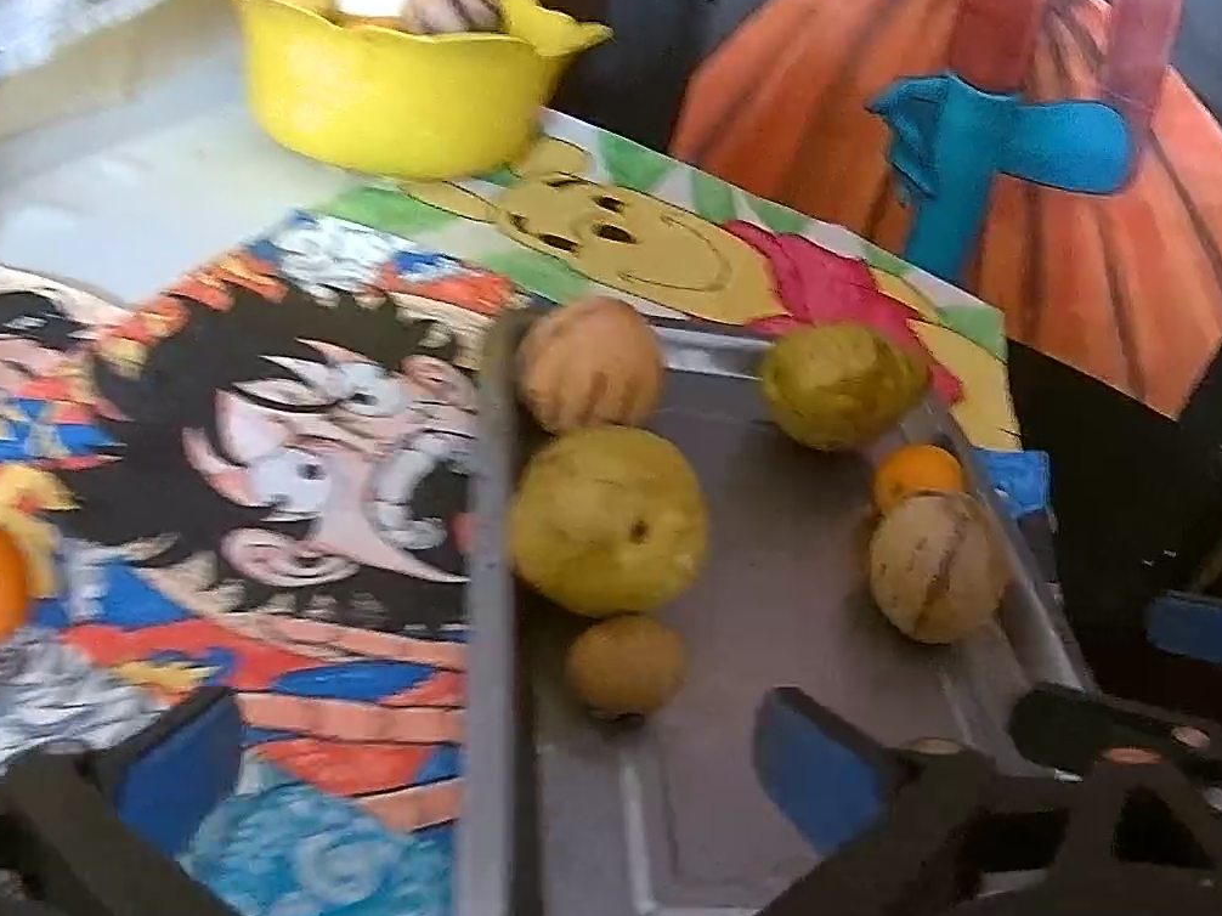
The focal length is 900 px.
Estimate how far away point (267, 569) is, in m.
0.248
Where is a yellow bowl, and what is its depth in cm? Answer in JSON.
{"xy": [379, 100], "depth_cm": 41.8}
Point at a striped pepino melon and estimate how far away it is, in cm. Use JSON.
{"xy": [939, 571], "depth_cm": 25.1}
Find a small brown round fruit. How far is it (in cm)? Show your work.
Location: (628, 665)
Edges: (566, 666), (685, 666)
Size in pixels = 685 − 566 = 119 px
Physical size ≈ 3.1 cm
Distance from the camera = focal length × physical size ÷ size in pixels = 900 × 3.1 ÷ 119 = 23.4 cm
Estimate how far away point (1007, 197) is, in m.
0.696
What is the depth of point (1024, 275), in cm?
72.7
